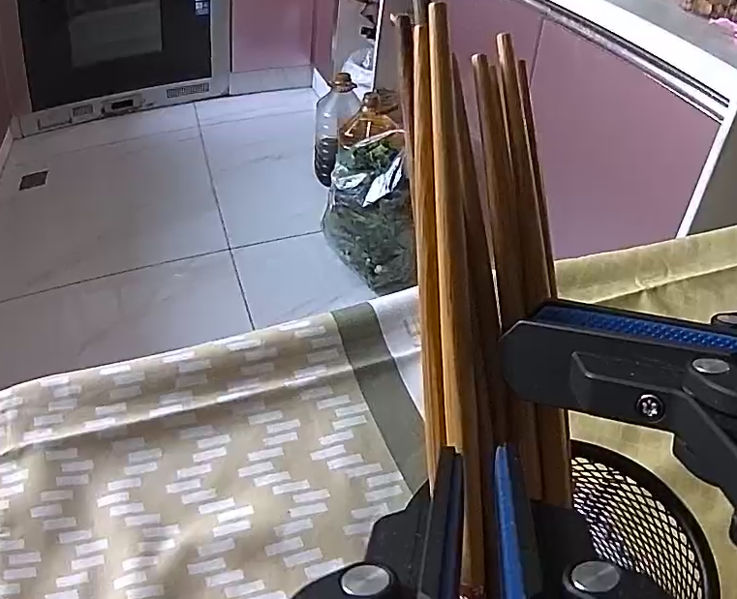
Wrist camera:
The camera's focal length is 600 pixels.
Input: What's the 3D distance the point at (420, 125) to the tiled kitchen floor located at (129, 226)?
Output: I get 1.679 meters.
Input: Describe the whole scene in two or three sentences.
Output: Black gripper jaws with blue pads are around a bunch of wooden sticks that look like chopsticks, above a black mesh holder on a cloth-covered surface. The cloth is beige with white dashes on one side and plain yellowish on the other. Behind it is a room with pale floor tiles, pink cabinets, a dark-fronted appliance, and bottles and a bag of greens on the floor.
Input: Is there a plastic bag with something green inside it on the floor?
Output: Yes, beside the bottles.
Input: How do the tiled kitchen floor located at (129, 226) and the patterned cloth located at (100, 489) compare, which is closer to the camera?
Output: The patterned cloth is closer to the camera.
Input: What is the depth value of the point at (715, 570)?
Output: 0.130 meters.
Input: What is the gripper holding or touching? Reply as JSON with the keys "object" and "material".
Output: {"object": "bunch of thin sticks that look like chopsticks", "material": "wood"}
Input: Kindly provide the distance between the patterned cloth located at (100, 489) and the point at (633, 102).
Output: Estimated: 0.793 meters.
